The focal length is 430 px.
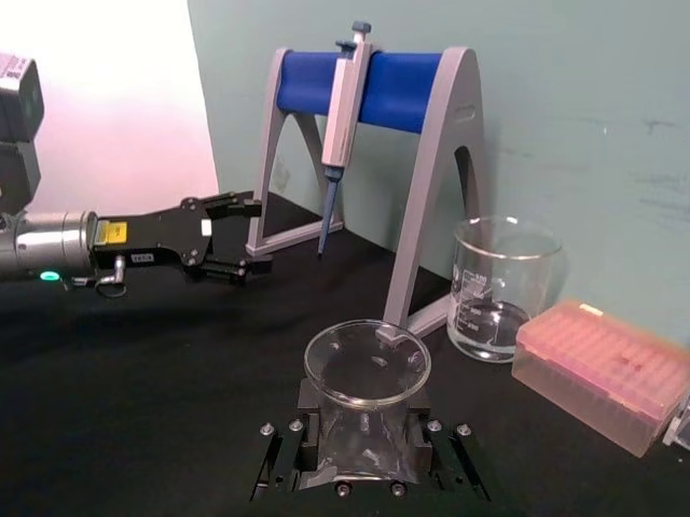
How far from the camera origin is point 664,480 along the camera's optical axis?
29.5 cm

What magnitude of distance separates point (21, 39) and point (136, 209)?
15.53 inches

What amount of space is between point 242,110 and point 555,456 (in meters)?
0.825

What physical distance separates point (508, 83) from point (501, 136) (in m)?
0.050

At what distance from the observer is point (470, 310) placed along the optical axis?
0.394 meters

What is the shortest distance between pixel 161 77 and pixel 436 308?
856 millimetres

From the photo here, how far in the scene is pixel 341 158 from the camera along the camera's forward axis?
1.421 ft

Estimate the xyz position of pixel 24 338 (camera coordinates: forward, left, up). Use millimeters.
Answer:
(454, 344, -87)

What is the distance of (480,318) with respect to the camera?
15.40 inches

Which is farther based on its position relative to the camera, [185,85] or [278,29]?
[185,85]

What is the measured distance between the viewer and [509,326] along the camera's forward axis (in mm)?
387

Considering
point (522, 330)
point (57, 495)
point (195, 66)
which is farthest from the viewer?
point (195, 66)

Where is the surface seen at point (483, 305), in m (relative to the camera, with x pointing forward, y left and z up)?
(0.384, -0.128, -0.042)

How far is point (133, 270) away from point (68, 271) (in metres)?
0.242

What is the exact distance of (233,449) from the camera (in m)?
0.323

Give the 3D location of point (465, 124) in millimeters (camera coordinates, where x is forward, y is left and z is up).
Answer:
(369, -107, 117)

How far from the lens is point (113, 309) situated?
0.498m

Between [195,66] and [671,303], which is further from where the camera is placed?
[195,66]

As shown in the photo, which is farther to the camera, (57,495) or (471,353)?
(471,353)

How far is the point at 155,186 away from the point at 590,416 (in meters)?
1.017

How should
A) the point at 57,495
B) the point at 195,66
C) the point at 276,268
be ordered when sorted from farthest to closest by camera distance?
1. the point at 195,66
2. the point at 276,268
3. the point at 57,495

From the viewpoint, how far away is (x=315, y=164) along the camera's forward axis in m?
0.659

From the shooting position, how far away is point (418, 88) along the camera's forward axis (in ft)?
1.234
